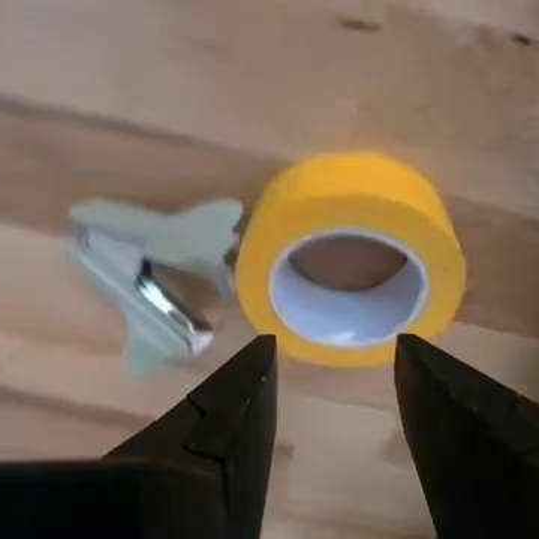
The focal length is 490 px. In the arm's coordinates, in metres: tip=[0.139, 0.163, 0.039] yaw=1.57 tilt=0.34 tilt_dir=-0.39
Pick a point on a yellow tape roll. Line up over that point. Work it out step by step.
Yellow tape roll: at (345, 193)
Where the gripper would land: (353, 221)
Error right in the picture ≈ -0.003 m
Error up in the picture ≈ 0.023 m
Picture right, in the arm's axes = (cos(yaw), sin(yaw)) = (cos(1.57), sin(1.57)) = (0.001, 1.000)
Picture up, in the arm's axes = (-sin(yaw), cos(yaw)) = (-1.000, 0.001)
Move = error right * picture right + error up * picture up = -0.003 * (0.001, 1.000) + 0.023 * (-1.000, 0.001) = (-0.023, -0.003) m
New position = tip + move = (0.139, 0.163) + (-0.023, -0.003) = (0.116, 0.160) m
Length of the move = sqrt((-0.023)^2 + (-0.003)^2) = 0.023 m
Already lined up (within 0.02 m)? 0.023 >= 0.02, so no
